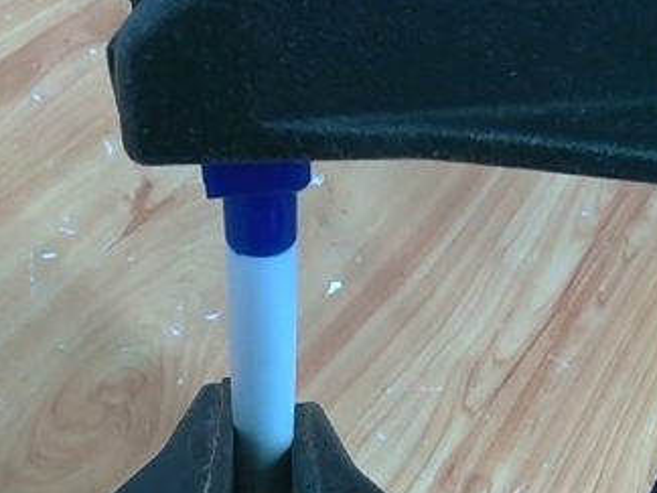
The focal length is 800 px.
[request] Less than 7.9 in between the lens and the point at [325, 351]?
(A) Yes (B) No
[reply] B
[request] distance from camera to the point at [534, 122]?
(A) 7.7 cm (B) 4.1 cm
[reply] A
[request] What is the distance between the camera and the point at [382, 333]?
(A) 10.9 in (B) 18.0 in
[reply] A
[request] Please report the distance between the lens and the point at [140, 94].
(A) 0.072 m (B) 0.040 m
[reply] A
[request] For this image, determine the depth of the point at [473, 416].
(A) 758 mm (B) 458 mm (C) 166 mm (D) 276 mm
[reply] D
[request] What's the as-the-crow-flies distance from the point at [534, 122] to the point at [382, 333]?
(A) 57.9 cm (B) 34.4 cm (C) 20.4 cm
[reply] C
